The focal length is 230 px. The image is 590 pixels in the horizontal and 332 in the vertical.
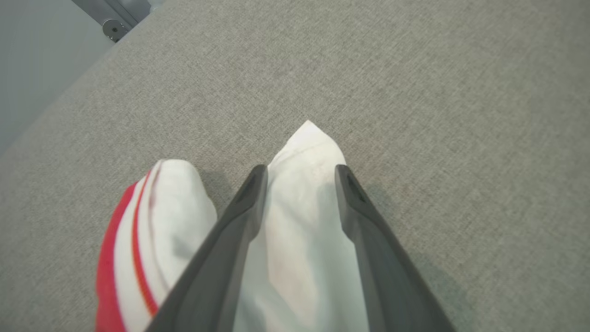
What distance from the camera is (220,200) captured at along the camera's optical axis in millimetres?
123

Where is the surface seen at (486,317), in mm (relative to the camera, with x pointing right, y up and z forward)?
(84, -68, 93)

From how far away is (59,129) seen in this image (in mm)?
155

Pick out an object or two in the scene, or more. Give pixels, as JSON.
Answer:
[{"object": "jersey", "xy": [299, 239]}]

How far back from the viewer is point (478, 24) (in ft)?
0.423

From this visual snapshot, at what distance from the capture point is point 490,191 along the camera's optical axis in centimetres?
10.7

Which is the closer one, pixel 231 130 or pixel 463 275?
pixel 463 275

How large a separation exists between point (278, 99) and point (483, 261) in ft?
0.426

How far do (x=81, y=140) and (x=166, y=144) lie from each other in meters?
0.067

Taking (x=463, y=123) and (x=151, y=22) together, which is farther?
(x=151, y=22)

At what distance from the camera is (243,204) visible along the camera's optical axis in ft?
0.270

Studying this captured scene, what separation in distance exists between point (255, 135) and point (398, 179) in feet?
0.262

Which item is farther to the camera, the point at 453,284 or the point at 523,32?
the point at 523,32

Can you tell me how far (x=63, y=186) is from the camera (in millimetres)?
141

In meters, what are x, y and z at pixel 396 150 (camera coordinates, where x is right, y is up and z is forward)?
(0.054, 0.005, 0.119)

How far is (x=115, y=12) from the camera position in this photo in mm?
364

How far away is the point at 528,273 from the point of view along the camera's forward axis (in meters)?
0.095

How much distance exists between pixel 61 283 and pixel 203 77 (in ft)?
0.488
